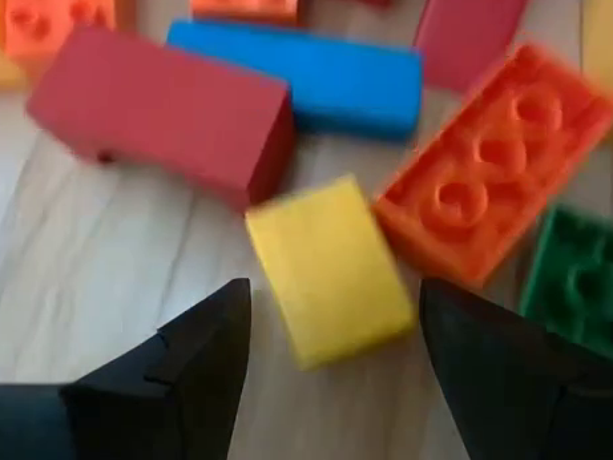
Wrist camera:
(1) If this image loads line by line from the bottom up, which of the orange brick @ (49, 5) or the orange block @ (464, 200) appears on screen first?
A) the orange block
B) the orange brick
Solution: A
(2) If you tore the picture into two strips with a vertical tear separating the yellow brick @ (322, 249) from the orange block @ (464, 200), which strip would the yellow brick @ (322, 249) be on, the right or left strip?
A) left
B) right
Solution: A
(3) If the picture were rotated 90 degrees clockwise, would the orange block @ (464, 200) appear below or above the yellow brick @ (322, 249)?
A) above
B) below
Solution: B
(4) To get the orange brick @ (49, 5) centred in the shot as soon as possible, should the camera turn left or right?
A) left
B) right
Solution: A
